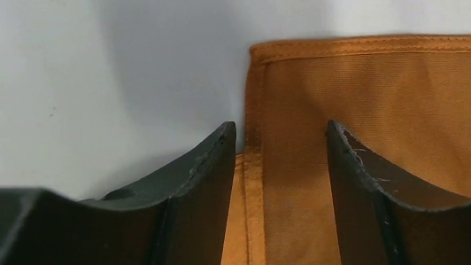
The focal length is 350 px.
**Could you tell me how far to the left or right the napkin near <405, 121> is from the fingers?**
5.9 cm right

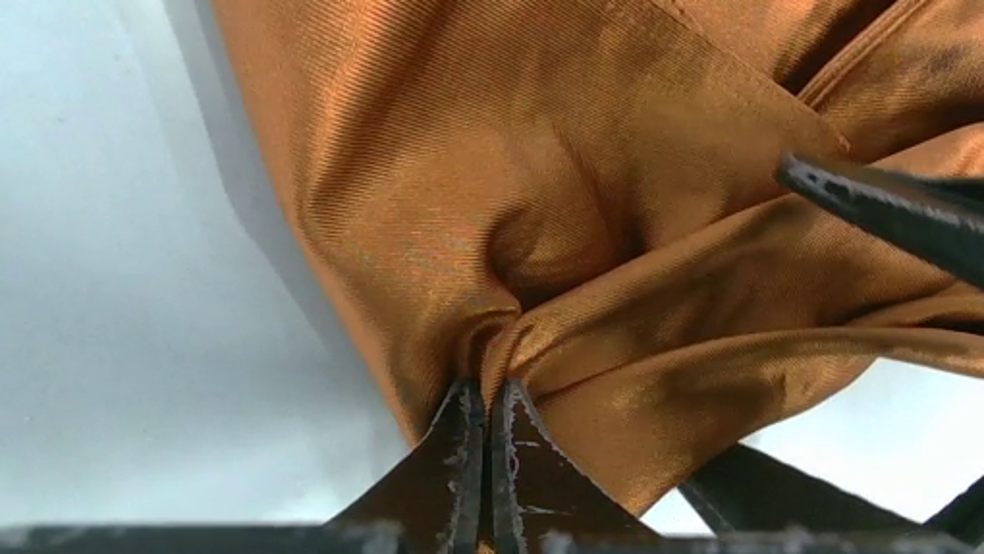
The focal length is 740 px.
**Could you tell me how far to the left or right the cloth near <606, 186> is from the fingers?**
2.4 cm right

